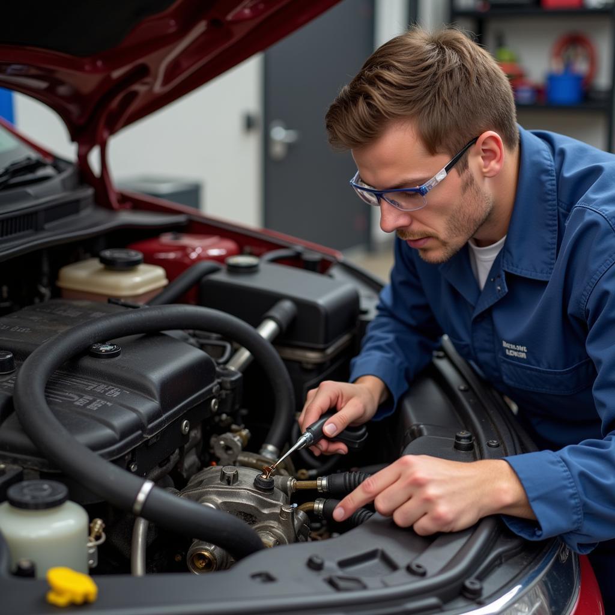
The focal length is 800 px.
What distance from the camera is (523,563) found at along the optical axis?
3.19ft

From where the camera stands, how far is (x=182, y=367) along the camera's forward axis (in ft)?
3.74

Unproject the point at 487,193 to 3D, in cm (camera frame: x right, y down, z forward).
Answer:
(30, -19, 133)

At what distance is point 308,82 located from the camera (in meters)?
5.08

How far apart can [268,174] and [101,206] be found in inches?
124

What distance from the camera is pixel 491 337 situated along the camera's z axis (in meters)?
1.43

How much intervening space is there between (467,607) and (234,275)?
90 cm

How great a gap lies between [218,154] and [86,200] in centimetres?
286

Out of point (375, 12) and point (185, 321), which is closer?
point (185, 321)

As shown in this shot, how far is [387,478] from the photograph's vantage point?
39.5 inches

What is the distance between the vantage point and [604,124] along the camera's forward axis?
229 inches

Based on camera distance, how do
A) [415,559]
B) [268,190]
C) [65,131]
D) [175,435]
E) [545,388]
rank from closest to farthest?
[415,559]
[175,435]
[545,388]
[65,131]
[268,190]

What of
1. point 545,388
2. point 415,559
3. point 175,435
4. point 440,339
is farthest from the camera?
point 440,339

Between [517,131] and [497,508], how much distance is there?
27.4 inches

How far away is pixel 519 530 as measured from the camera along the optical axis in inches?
39.4

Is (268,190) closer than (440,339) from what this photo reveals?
No

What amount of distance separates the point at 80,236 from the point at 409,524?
2.92 ft

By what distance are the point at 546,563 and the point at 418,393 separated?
0.49 metres

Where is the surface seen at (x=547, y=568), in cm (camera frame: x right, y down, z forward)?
(29, 32, 98)

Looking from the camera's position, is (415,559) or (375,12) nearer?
(415,559)

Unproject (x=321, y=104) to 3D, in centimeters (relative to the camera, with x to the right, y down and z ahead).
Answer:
(9, -134, 528)

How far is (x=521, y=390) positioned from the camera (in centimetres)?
141

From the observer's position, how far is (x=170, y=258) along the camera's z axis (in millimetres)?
1674
